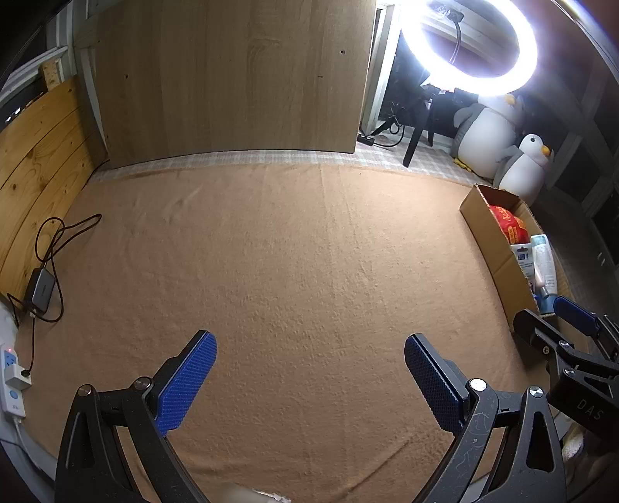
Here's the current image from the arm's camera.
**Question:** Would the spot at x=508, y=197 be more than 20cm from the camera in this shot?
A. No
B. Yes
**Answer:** B.

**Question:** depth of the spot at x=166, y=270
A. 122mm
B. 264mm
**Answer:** B.

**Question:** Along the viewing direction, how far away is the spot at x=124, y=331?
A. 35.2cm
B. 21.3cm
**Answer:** B.

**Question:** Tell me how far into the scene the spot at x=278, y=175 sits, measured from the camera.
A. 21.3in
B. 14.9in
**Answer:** B.

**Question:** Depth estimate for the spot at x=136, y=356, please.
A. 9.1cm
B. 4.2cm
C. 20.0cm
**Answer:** C.

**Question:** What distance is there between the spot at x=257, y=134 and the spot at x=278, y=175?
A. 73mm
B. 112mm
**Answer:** B.

